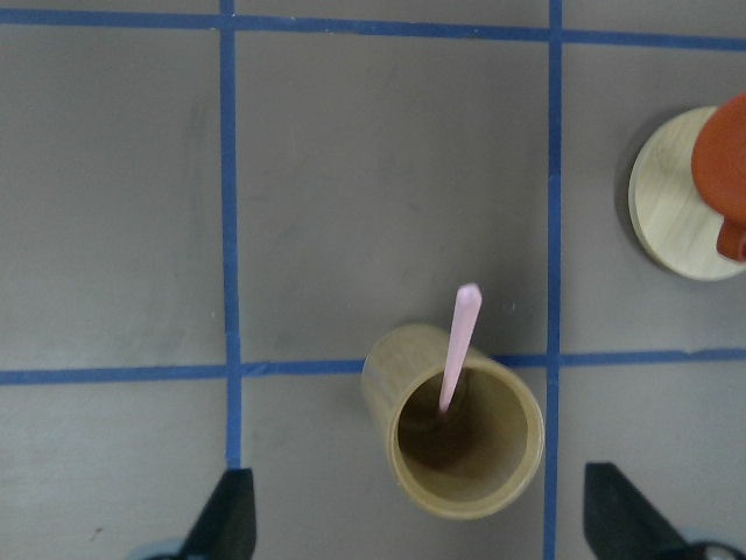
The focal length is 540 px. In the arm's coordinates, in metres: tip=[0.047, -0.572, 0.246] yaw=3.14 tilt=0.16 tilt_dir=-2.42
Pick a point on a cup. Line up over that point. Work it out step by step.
Cup: pixel (464, 463)
Spot straight below the gripper: (354, 358)
Error right in the image ~ 0.059 m
Error up in the image ~ -0.054 m
Image right, in the arm's axes = (cos(yaw), sin(yaw)) = (cos(3.14), sin(3.14)) = (-1.000, 0.002)
Image up, in the arm's axes = (-sin(yaw), cos(yaw)) = (-0.002, -1.000)
Move = error right * image right + error up * image up = 0.059 * (-1.000, 0.002) + (-0.054) * (-0.002, -1.000) = (-0.059, 0.054) m
Target = tip + move = (0.047, -0.572) + (-0.059, 0.054) = (-0.012, -0.518) m
Distance to move = sqrt((-0.059)**2 + 0.054**2) = 0.080 m
Lined up before moving (within 0.02 m)? 0.080 >= 0.02, so no
